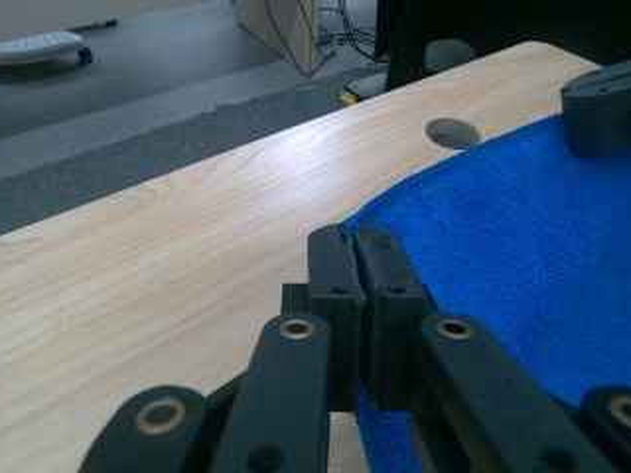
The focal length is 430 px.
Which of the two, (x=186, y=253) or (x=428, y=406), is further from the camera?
(x=186, y=253)

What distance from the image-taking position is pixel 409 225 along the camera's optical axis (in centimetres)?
12.6

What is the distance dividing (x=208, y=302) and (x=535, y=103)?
1.233 feet

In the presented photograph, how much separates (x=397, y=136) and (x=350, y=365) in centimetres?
32.8

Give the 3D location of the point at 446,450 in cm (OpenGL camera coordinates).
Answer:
(1.9, -3.1, -6.2)

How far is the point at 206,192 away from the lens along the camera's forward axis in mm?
321

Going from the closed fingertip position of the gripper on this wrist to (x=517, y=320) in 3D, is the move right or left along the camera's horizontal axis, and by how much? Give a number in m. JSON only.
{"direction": "right", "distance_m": 0.069}

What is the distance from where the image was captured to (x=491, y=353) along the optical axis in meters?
0.061

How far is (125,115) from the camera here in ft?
4.529

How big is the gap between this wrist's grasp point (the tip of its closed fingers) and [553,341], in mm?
107

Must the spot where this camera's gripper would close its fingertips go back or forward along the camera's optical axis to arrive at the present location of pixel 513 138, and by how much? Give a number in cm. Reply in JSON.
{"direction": "forward", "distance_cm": 4.0}

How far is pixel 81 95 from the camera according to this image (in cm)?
144.2

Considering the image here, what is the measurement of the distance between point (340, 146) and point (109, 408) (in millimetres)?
257

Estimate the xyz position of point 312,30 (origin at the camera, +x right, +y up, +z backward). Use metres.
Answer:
(-0.012, 0.741, -1.533)

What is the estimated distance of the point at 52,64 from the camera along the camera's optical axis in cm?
157.3

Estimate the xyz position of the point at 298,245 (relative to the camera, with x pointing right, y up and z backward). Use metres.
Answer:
(-0.012, -0.006, -0.291)

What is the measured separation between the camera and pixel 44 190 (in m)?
1.134

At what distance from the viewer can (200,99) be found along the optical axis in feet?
4.798

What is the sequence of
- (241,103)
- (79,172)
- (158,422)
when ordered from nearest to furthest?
(158,422) → (79,172) → (241,103)

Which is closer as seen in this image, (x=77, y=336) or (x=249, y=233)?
(x=77, y=336)

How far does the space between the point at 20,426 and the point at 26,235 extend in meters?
0.134

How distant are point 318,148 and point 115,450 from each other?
13.02 inches

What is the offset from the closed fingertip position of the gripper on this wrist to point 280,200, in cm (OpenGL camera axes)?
(-3.3, 3.5, -20.5)

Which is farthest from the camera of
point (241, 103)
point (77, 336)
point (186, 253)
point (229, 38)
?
point (229, 38)

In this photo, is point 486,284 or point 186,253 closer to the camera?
point 486,284

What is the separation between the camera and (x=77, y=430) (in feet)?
0.669
